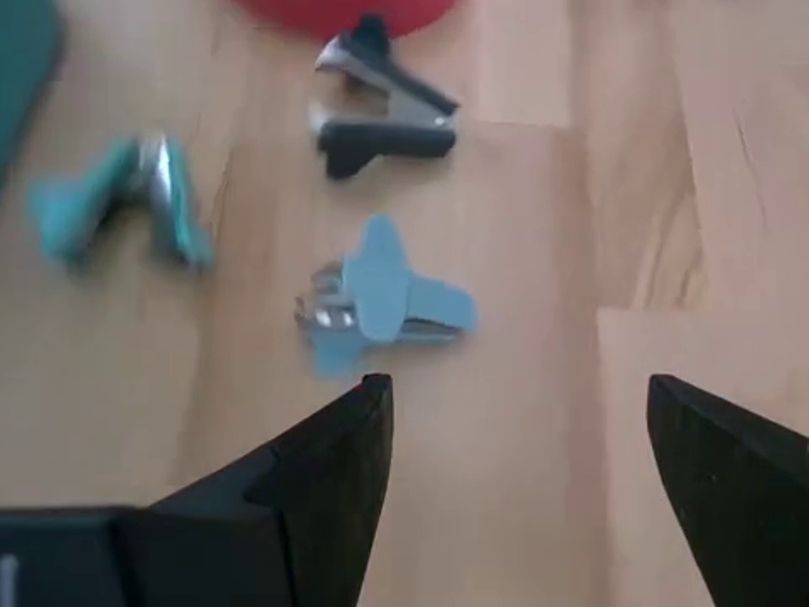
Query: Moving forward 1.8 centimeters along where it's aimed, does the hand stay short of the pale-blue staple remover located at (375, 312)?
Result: yes
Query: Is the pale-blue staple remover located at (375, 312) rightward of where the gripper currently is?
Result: no
